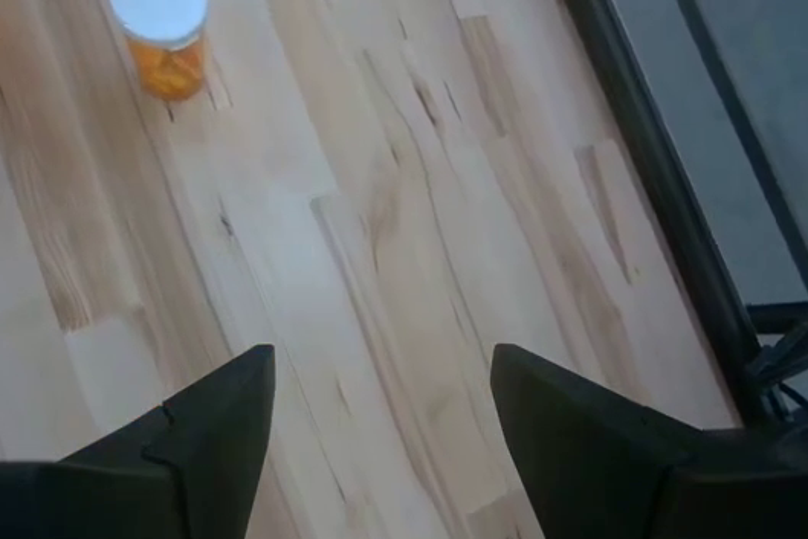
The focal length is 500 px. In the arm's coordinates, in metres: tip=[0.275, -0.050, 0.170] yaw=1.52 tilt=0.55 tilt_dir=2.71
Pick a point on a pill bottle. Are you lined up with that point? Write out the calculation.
Pill bottle: at (161, 23)
Going straight down, the gripper lands at: (283, 356)
Offset right in the image ≈ -0.068 m
Offset up in the image ≈ 0.155 m
Image right, in the arm's axes = (cos(yaw), sin(yaw)) = (cos(1.52), sin(1.52)) = (0.051, 0.999)
Image up, in the arm's axes = (-sin(yaw), cos(yaw)) = (-0.999, 0.051)
Move = offset right × image right + offset up × image up = -0.068 × (0.051, 0.999) + 0.155 × (-0.999, 0.051) = (-0.158, -0.060) m
New position = tip + move = (0.275, -0.050) + (-0.158, -0.060) = (0.117, -0.110) m
Distance to move = √((-0.158)² + (-0.060)²) = 0.169 m
Lined up (within 0.02 m)? 0.169 ≥ 0.02, so no
